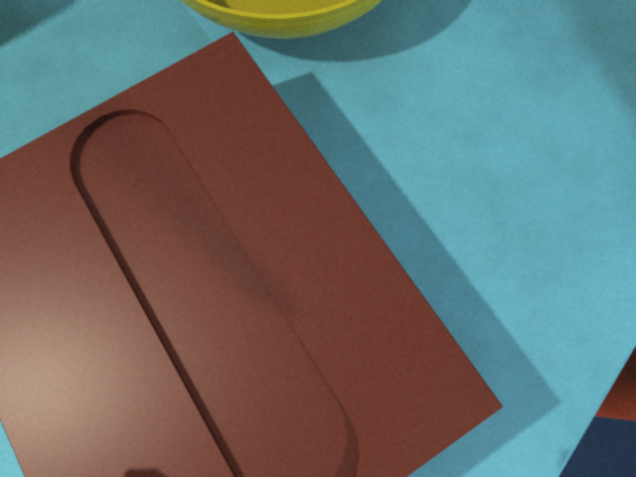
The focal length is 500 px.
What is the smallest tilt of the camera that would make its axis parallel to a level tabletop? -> 73 deg.
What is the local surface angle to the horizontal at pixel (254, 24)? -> 80 deg.
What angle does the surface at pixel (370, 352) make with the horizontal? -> 0 deg.
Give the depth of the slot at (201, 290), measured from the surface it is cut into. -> 4 mm.
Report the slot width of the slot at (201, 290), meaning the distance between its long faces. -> 41 mm.
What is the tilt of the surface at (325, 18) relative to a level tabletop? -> 81 deg.
